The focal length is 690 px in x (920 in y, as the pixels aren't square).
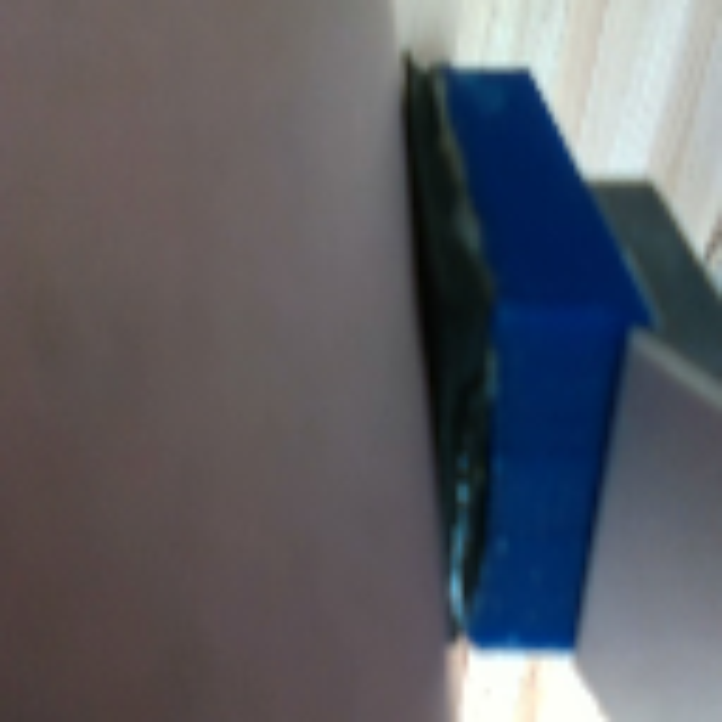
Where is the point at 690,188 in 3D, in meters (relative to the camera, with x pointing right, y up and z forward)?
(0.307, 0.119, 0.656)

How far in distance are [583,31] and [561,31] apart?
0.064 ft

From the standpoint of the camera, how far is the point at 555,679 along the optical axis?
845mm

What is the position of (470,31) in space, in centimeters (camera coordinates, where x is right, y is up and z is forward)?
(9.5, 21.4, 61.2)

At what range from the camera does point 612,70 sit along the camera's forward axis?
0.622m

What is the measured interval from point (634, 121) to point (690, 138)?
0.054m

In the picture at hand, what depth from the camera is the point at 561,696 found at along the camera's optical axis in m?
0.855

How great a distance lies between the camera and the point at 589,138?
2.105ft

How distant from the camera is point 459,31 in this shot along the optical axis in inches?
24.11

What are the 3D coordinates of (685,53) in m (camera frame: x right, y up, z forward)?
(0.283, 0.200, 0.615)

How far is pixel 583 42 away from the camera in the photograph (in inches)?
24.19

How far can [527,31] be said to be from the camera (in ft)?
2.007

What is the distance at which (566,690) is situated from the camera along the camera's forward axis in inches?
33.54

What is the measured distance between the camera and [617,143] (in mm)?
643
